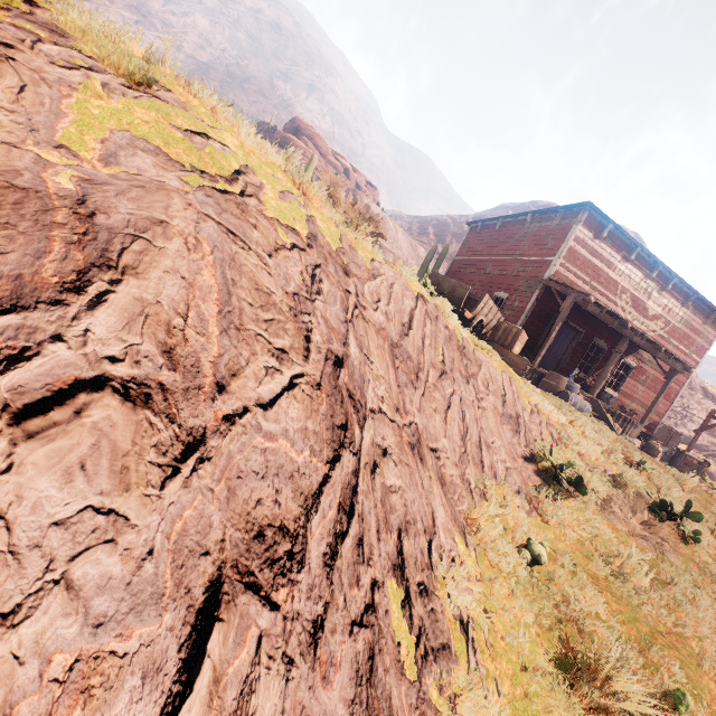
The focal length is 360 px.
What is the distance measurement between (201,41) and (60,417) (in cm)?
9732

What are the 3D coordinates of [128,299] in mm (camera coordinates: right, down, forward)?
(-872, -223, 1357)

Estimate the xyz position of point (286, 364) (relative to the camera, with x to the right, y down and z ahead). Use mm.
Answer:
(-398, 35, 2008)

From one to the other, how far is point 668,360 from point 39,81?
17756 mm

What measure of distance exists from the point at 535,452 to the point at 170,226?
6096 mm

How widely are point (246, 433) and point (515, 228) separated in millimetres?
18206

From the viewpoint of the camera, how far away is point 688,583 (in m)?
4.96

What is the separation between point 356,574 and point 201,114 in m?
4.15

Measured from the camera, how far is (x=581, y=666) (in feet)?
10.3

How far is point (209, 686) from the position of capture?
114 centimetres

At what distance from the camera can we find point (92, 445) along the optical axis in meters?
1.09

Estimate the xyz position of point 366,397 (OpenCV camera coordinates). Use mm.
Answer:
(68, 324, 2922)

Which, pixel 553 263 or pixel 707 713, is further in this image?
pixel 553 263

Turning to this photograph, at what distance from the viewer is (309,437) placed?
1924 mm

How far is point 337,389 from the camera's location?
2312mm

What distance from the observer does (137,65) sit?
8.70 feet

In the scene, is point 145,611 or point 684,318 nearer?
point 145,611

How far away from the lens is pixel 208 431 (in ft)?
4.63

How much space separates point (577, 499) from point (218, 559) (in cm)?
599

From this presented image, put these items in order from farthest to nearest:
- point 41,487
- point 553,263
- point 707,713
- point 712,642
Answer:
1. point 553,263
2. point 712,642
3. point 707,713
4. point 41,487

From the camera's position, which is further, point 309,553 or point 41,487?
point 309,553

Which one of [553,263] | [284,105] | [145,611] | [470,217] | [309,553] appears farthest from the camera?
[284,105]

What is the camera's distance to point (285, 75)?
259 feet
